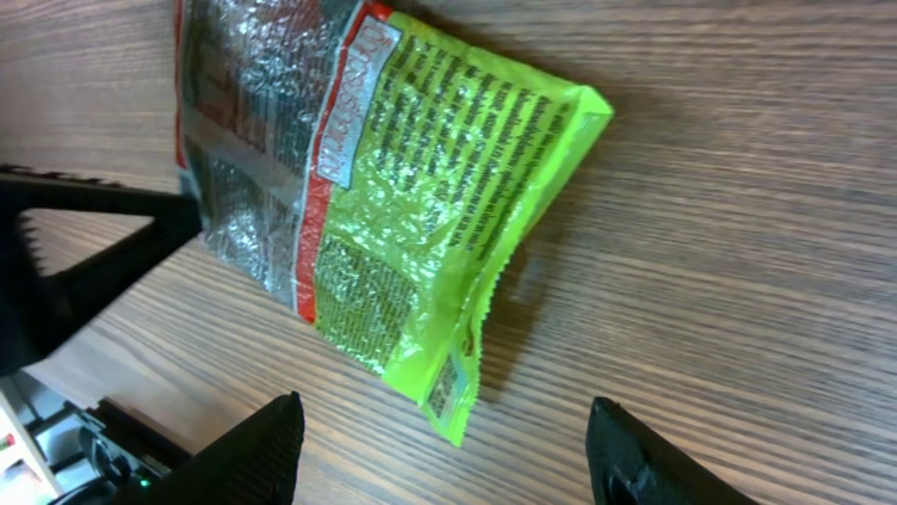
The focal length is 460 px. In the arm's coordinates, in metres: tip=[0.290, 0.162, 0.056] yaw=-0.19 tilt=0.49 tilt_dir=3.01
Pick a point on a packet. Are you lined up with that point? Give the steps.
Packet: pixel (381, 146)
Where the gripper would land: (544, 277)
Error right in the picture ≈ -0.049 m
Error up in the picture ≈ 0.041 m
Picture right, in the arm's axes = (cos(yaw), sin(yaw)) = (cos(-0.19), sin(-0.19)) = (0.982, -0.189)
Picture up, in the arm's axes = (-sin(yaw), cos(yaw)) = (0.189, 0.982)
Move = error right × picture right + error up × picture up = -0.049 × (0.982, -0.189) + 0.041 × (0.189, 0.982) = (-0.040, 0.050) m
New position = tip + move = (0.290, 0.162) + (-0.040, 0.050) = (0.250, 0.212) m
Length of the move = √((-0.040)² + 0.050²) = 0.064 m
Lined up (within 0.02 m)? 0.064 ≥ 0.02, so no
